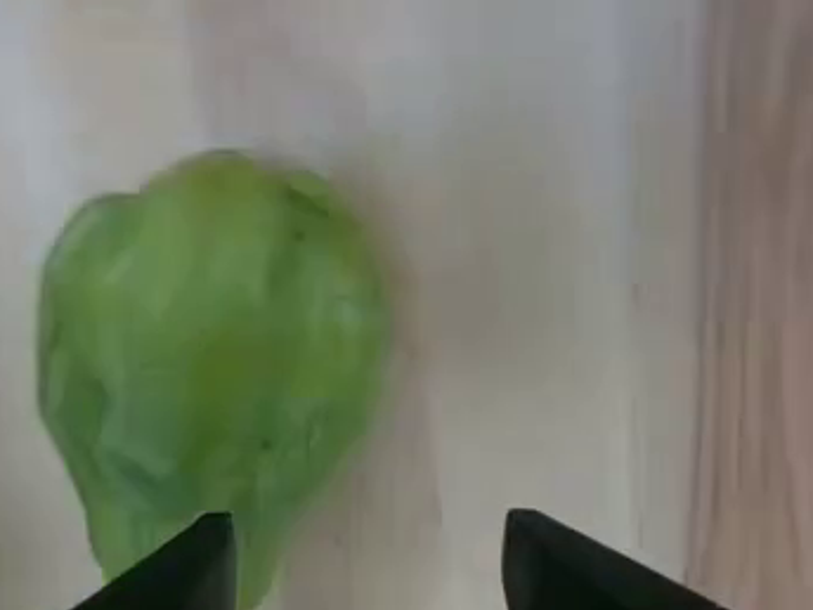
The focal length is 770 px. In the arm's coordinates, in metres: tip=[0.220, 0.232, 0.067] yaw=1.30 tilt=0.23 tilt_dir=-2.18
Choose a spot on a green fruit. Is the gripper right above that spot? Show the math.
Green fruit: at (213, 370)
Going straight down, the gripper lands at: (411, 411)
Error right in the picture: about -0.030 m
Error up in the picture: about 0.021 m
Picture right, in the arm's axes = (cos(yaw), sin(yaw)) = (cos(1.30), sin(1.30)) = (0.267, 0.964)
Picture up, in the arm's axes = (-sin(yaw), cos(yaw)) = (-0.964, 0.267)
Move = error right * picture right + error up * picture up = -0.030 * (0.267, 0.964) + 0.021 * (-0.964, 0.267) = (-0.028, -0.023) m
New position = tip + move = (0.220, 0.232) + (-0.028, -0.023) = (0.192, 0.209) m
Length of the move = sqrt((-0.028)^2 + (-0.023)^2) = 0.036 m
Lined up (within 0.02 m)? 0.036 >= 0.02, so no
